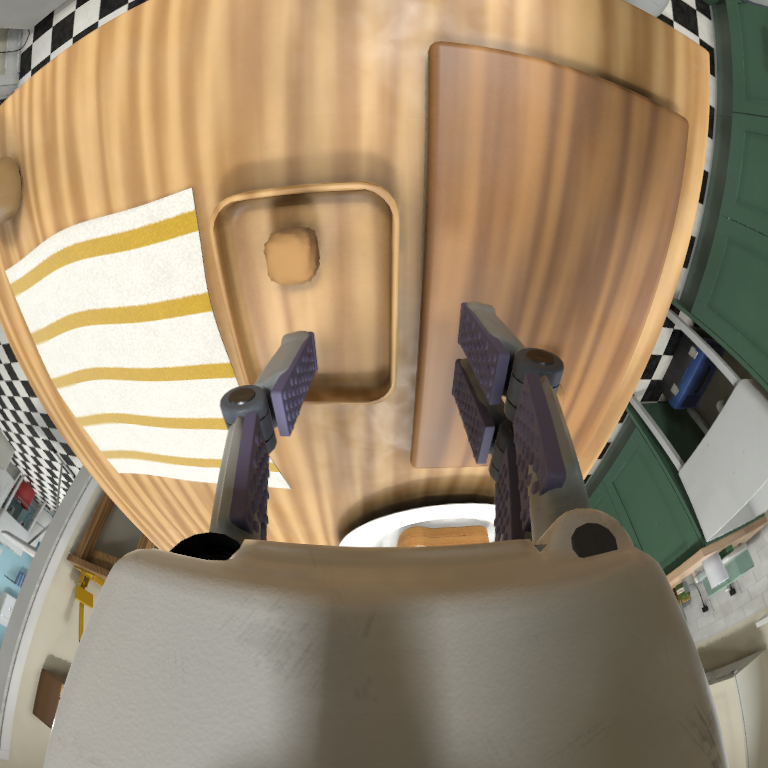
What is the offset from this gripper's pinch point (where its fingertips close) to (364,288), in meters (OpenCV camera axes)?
(-0.013, -0.054, 0.077)

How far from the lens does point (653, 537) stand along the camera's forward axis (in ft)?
3.692

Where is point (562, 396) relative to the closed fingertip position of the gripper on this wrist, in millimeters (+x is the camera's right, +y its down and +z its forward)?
(122, 15, 81)

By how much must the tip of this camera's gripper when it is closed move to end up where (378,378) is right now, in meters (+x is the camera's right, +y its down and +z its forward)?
(-0.005, 0.002, 0.120)

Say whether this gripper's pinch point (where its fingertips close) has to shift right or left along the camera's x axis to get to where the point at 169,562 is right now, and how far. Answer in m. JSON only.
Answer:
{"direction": "left", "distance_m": 0.029}

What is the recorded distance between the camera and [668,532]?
3.385 feet

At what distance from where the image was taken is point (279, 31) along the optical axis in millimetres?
108

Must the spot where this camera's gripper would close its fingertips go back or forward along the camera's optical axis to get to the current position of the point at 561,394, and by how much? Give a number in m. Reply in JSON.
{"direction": "forward", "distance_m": 0.080}

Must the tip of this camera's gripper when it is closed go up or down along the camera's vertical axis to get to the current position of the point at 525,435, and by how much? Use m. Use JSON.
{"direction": "down", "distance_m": 0.018}

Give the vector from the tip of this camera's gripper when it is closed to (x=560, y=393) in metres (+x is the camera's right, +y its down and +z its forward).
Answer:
(0.120, 0.013, 0.080)

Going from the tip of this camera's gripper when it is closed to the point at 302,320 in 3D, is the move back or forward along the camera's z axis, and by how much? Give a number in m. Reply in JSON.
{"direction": "forward", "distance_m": 0.091}

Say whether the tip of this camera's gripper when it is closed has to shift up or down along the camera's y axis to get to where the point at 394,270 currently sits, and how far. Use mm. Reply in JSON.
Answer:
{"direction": "up", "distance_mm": 58}

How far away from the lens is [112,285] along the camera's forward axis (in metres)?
0.199

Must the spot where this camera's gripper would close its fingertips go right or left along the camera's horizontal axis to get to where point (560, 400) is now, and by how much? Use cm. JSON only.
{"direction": "right", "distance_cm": 12.0}

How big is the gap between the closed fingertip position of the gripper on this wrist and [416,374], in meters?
0.118

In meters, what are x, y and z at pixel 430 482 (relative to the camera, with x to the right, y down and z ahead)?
(0.048, 0.102, 0.338)

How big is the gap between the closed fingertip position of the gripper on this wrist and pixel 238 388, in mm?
56
